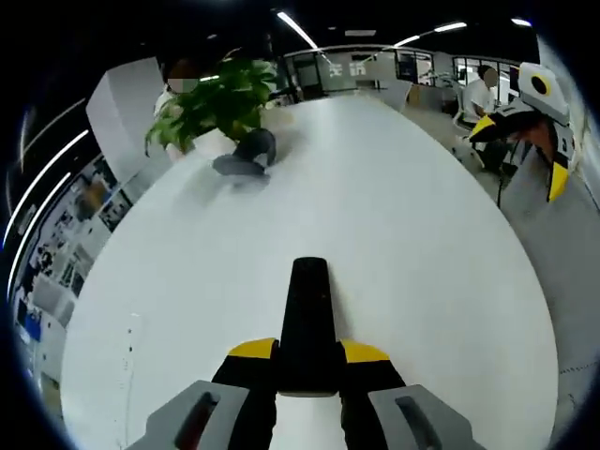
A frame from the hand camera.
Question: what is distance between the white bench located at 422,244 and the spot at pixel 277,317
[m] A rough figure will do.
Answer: 0.19 m

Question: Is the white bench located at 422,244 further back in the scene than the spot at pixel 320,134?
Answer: Nope

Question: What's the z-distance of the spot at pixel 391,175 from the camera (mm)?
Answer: 321 mm

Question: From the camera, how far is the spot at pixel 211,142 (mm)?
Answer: 412 mm

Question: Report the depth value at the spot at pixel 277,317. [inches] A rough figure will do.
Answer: 8 in

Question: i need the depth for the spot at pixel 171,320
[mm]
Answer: 207 mm

